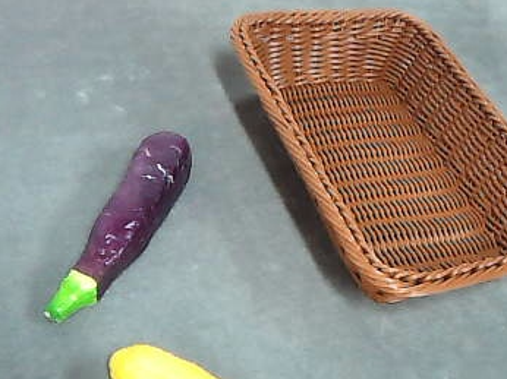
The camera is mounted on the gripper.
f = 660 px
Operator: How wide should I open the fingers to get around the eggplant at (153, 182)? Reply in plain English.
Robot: Close to 3 cm.
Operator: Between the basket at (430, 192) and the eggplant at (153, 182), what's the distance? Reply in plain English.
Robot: It's about 23 cm.
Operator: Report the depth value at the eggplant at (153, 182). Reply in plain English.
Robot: About 45 cm.
